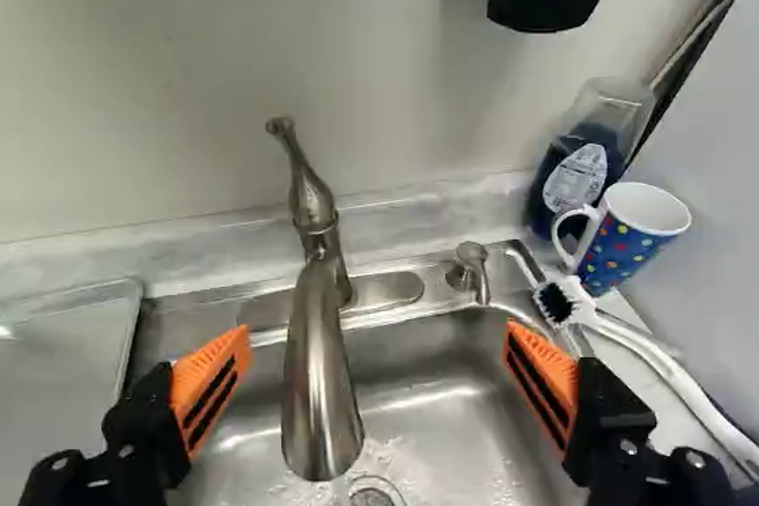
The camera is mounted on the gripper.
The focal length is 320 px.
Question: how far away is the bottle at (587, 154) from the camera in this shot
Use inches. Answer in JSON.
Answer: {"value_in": 14.9}

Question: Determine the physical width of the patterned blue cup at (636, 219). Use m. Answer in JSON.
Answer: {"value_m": 0.094}

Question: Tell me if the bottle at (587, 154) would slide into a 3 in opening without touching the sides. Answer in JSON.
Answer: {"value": false}

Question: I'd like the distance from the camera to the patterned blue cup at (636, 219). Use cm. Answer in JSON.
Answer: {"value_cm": 36.1}

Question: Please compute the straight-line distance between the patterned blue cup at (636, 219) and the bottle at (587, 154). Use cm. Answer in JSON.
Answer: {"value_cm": 9.2}

